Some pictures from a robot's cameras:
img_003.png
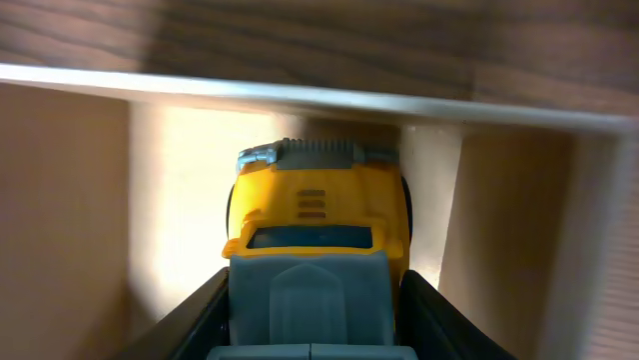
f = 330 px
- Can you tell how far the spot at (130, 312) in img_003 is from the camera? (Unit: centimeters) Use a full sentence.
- The spot at (130, 312) in img_003 sits 19.8cm from the camera.
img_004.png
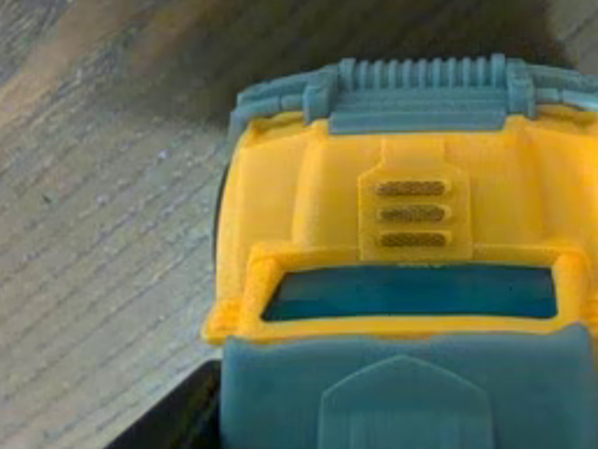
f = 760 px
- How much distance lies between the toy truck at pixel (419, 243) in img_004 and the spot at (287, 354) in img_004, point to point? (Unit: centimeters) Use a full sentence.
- Going straight from the toy truck at pixel (419, 243) in img_004 to the spot at (287, 354) in img_004 covers 2.1cm.
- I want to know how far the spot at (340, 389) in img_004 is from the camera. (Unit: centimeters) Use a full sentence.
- The distance from the camera to the spot at (340, 389) in img_004 is 8.2cm.
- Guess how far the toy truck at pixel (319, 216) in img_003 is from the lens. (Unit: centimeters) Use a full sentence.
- From the look of it, the toy truck at pixel (319, 216) in img_003 is 9.7cm from the camera.
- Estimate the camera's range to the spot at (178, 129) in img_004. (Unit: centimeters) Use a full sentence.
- In camera coordinates, the spot at (178, 129) in img_004 has a depth of 14.2cm.
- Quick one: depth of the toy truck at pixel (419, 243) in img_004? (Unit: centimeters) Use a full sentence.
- The camera sees the toy truck at pixel (419, 243) in img_004 at a depth of 9.1cm.
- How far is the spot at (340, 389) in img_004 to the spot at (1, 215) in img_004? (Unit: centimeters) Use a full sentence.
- The segment joining the spot at (340, 389) in img_004 and the spot at (1, 215) in img_004 has a length of 9.7cm.
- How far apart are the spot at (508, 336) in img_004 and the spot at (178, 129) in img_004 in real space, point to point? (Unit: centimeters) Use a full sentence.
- The Euclidean distance from the spot at (508, 336) in img_004 to the spot at (178, 129) in img_004 measures 8.2cm.
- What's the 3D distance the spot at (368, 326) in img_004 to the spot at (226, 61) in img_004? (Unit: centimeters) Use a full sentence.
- The Euclidean distance from the spot at (368, 326) in img_004 to the spot at (226, 61) in img_004 measures 6.9cm.
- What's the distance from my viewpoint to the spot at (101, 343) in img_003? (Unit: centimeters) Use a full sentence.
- The spot at (101, 343) in img_003 has a depth from the camera of 17.7cm.
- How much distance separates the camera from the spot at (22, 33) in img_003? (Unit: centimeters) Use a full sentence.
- Seen from the camera, the spot at (22, 33) in img_003 lies at a depth of 19.0cm.
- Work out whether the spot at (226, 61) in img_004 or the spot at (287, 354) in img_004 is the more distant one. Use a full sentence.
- Between the spot at (226, 61) in img_004 and the spot at (287, 354) in img_004, the greater distance from the camera belongs to the spot at (226, 61) in img_004.
